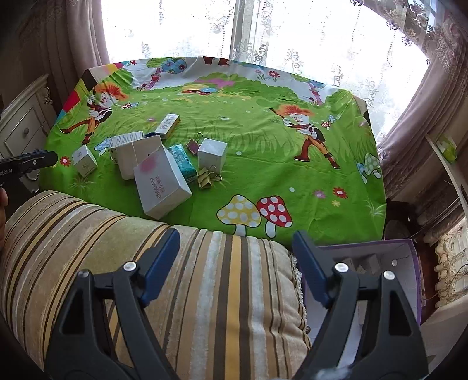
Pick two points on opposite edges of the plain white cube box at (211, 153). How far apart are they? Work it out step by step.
True span ~ 4.8 cm
Edge pixels: (208, 168), (215, 140)
Apparent span = sqrt((215 - 208)**2 + (168 - 140)**2) = 29 px
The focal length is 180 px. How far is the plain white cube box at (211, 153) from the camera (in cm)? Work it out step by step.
Depth = focal length * true span / apparent span = 180 * 4.8 / 29 = 29.8 cm
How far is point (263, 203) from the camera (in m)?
0.279
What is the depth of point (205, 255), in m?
0.163
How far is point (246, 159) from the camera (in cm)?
33.5
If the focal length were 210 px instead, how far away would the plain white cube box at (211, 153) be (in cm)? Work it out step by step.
Depth = focal length * true span / apparent span = 210 * 4.8 / 29 = 34.8 cm
